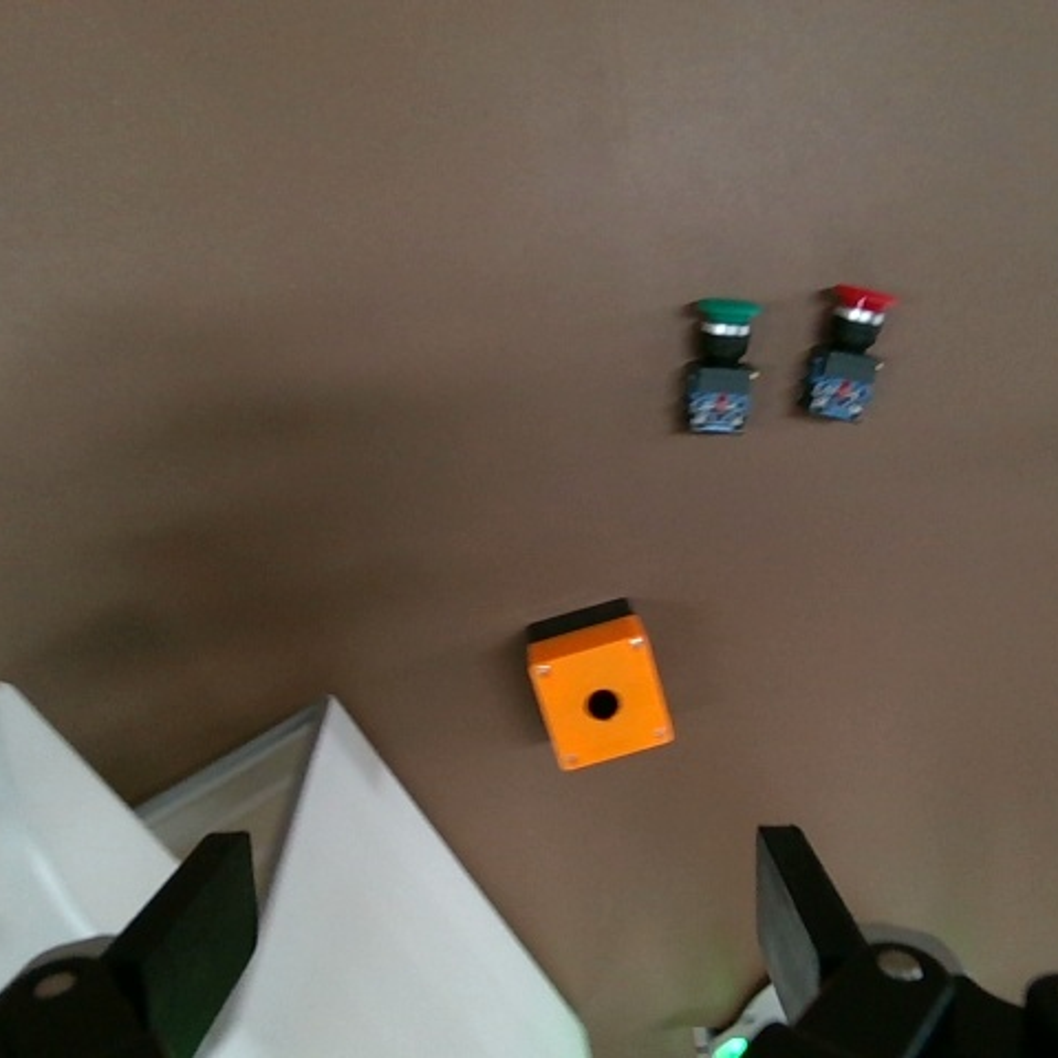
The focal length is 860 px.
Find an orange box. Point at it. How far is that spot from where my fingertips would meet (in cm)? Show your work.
Where the fingertips would meet: pixel (506, 842), depth ≈ 16.4 cm
Orange box: pixel (594, 673), depth ≈ 52.3 cm
Forward = object depth - fingertip depth = 52.3 - 16.4 = 35.9 cm
Right of the fingertips ≈ 3.0 cm
Down from the fingertips ≈ 2.6 cm
Total distance = sqrt(forward^2 + right^2 + down^2) = sqrt(35.9^2 + 3.0^2 + 2.6^2) = 36.1 cm
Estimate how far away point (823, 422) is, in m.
0.549
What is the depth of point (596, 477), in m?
0.549
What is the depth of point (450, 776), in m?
0.608
